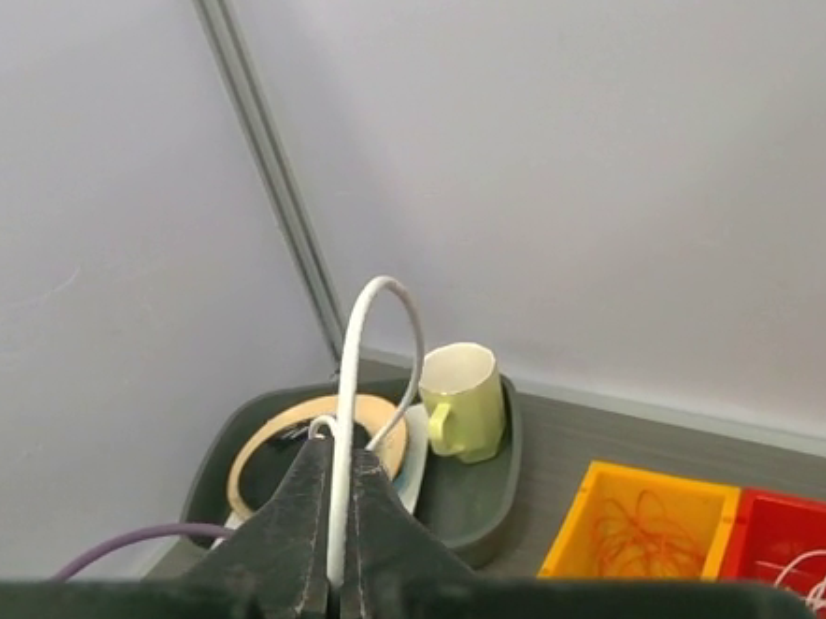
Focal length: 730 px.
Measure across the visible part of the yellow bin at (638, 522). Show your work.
True span: about 11.9 cm
Edges: (565, 518), (724, 548)
Span in the image = sqrt((724 - 565)^2 + (548 - 518)^2) = 162 px
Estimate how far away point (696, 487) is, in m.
0.586
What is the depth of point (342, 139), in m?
0.829
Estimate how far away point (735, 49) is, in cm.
53.7
